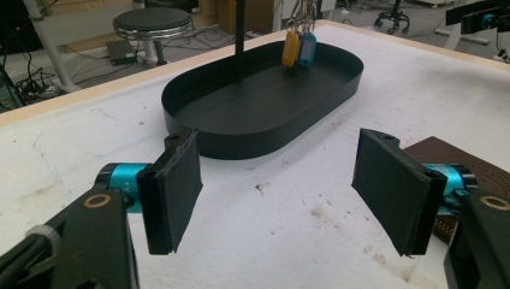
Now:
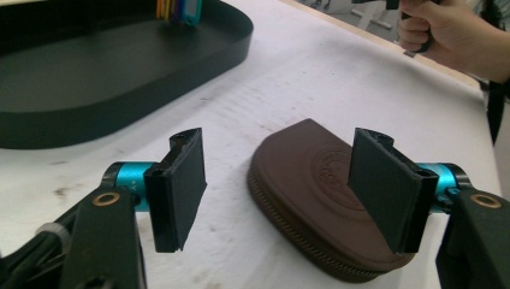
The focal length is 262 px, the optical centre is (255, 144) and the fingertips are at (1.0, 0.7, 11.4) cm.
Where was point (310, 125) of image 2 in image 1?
[436, 142]
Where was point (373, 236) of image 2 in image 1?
out of view
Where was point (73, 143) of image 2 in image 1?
[255, 156]
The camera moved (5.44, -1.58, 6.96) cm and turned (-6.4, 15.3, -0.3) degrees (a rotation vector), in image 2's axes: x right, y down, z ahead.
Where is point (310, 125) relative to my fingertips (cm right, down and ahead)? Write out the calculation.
In image 1: (436, 142)
Lens distortion: small
With the camera's turn undone = (436, 142) rotated by (6.4, -15.3, 0.3) degrees = (348, 115)
Parallax in x = 348 - 310 = 38 px
Pixels from centre = 348 - 255 = 93 px
Depth = (focal length × move right - pixels from centre × move ahead) / parallax = (262 × 5.44 - 93 × 6.96) / 38 = (1425.28 - 647.28) / 38 = 778 / 38 = 20.5 cm
Right of the camera = (x - centre x) × depth / focal length = (310 - 255) × 20.5 / 262 = 4.3 cm
Down from the camera = (y - centre y) × depth / focal length = (125 - 144) × 20.5 / 262 = -1.5 cm
Offset = (right, down, depth) - fingertips = (4.3, -1.5, 20.5) - (1.0, 0.7, 11.4) = (3.3, -2.2, 9.1) cm
Is that point where the fingertips would close? no
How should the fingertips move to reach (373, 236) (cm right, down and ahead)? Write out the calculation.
In image 1: out of view, so can't triangulate
Depth by eye ≈ 14.0 cm
Right of the camera = (x - centre x) × depth / focal length = (373 - 255) × 14.0 / 262 = 6.3 cm
Down from the camera = (y - centre y) × depth / focal length = (236 - 144) × 14.0 / 262 = 4.9 cm
Offset = (right, down, depth) - fingertips = (6.3, 4.9, 14.0) - (1.0, 0.7, 11.4) = (5.3, 4.2, 2.6) cm
Is that point where the fingertips would close? no
